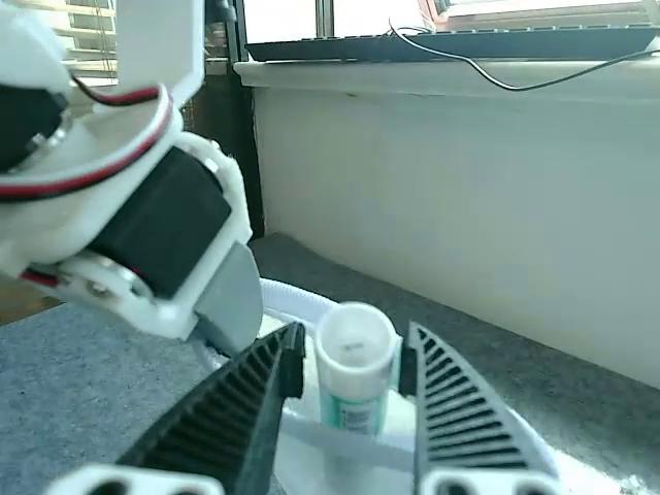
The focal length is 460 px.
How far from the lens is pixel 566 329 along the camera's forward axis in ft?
1.51

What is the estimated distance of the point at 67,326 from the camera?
541 mm

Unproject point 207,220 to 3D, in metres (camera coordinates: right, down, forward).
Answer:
(-0.036, -0.008, 0.125)

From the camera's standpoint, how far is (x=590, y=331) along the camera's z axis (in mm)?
445

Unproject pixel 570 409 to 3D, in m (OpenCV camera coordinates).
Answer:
(0.193, 0.137, 0.394)

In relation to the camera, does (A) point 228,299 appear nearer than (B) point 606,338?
Yes

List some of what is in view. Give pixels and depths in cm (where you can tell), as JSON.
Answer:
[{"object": "glue stick", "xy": [356, 372]}, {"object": "pale wall", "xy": [495, 205], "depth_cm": 47.8}]

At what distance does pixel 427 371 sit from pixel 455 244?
0.44 m

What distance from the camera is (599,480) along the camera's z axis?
33.0 cm

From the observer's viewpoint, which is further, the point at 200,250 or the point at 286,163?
the point at 286,163

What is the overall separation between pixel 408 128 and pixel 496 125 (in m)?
0.11

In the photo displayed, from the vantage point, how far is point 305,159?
0.67m

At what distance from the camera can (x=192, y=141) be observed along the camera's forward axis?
11.8 cm

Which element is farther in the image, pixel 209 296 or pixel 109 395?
pixel 109 395

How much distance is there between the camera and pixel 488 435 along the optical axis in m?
0.09

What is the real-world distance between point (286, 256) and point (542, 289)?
37.3cm

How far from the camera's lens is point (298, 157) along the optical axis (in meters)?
0.68

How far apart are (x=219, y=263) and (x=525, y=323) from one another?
0.43m
